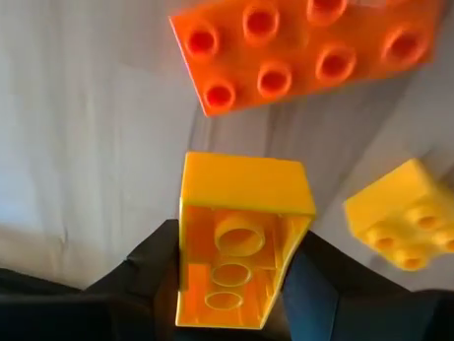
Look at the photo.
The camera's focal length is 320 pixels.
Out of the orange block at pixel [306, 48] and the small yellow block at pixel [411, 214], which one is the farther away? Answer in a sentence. The small yellow block is deeper.
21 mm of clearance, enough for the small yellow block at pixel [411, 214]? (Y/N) N
